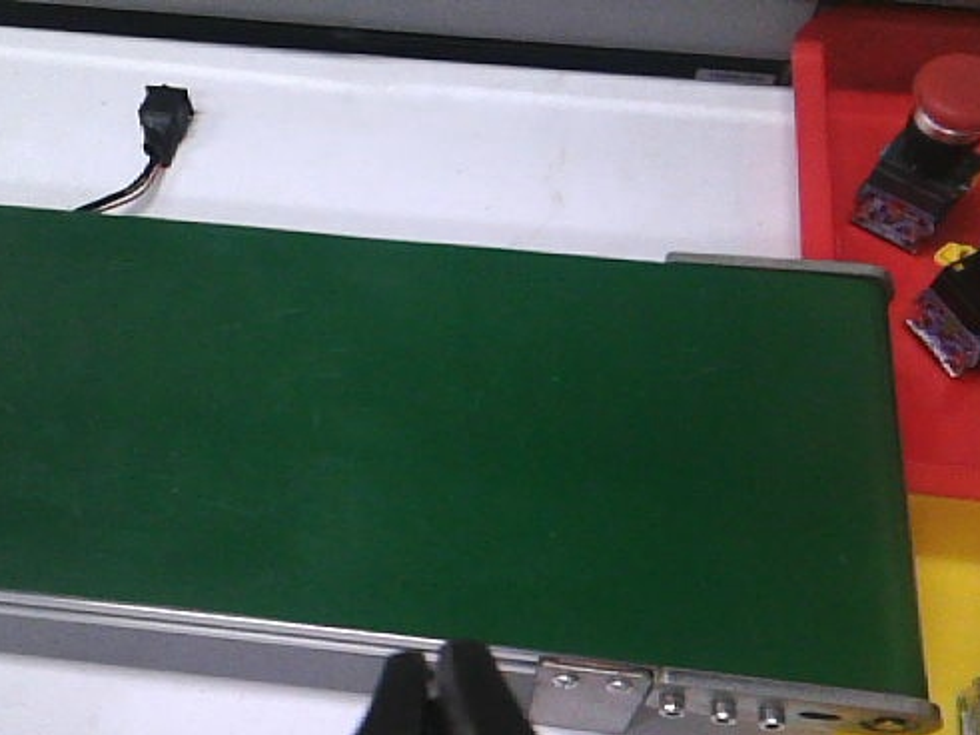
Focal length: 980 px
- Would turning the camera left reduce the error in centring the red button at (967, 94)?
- no
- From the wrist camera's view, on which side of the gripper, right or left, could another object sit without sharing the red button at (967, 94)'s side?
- left
